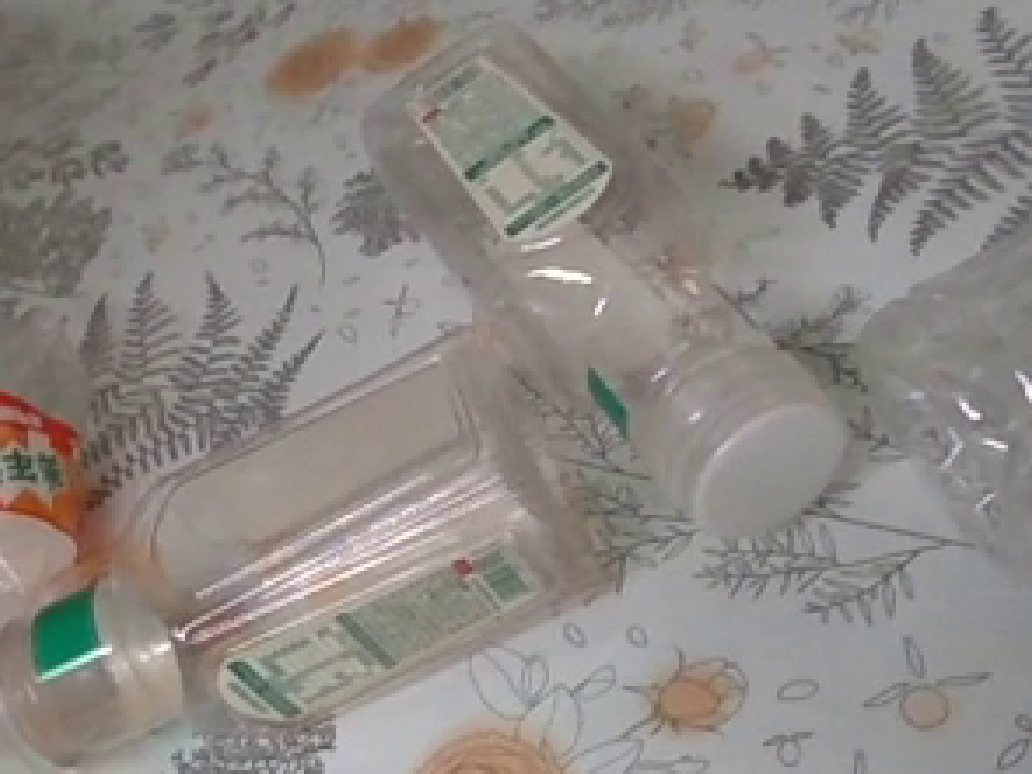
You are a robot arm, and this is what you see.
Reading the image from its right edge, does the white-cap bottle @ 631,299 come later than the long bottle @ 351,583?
no
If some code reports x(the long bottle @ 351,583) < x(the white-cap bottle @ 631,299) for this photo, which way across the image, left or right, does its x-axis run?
right
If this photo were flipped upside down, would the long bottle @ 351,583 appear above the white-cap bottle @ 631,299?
yes
